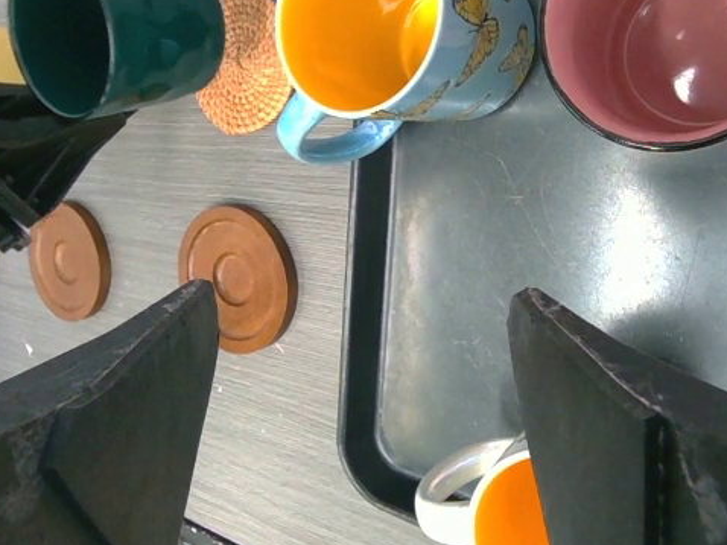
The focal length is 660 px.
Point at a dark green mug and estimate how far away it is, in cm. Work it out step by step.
Pixel: (111, 8)
Edges: (9, 30), (222, 30)
Size in the image = 222 - 9 = 213 px
True size ≈ 11.1 cm
Distance = focal length * true size / size in the image = 660 * 11.1 / 213 = 34.4 cm
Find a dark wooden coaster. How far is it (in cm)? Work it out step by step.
Pixel: (233, 251)
Edges: (201, 213), (279, 337)
Size in the image = sqrt((279 - 201)^2 + (337 - 213)^2) = 146 px
True size ≈ 10.9 cm
Distance = focal length * true size / size in the image = 660 * 10.9 / 146 = 49.3 cm
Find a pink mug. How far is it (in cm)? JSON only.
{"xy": [685, 5], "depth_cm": 30.4}
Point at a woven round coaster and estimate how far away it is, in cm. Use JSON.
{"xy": [242, 99], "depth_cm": 46.1}
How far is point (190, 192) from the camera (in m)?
0.51
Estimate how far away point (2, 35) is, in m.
0.52
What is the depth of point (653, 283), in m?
0.33
